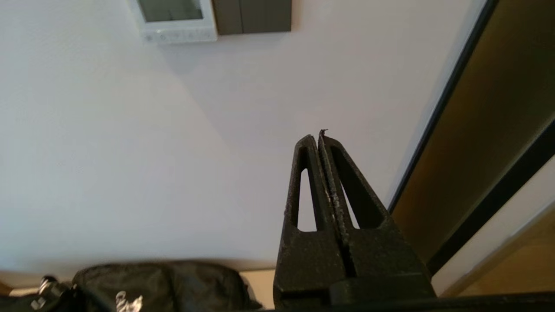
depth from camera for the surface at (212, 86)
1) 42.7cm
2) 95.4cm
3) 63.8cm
1)
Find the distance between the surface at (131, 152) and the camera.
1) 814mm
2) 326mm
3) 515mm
3)
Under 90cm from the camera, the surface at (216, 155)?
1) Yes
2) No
1)
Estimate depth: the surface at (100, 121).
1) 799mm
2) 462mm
2)
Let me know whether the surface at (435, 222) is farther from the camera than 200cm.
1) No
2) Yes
1)
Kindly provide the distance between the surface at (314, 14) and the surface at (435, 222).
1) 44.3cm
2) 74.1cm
2)
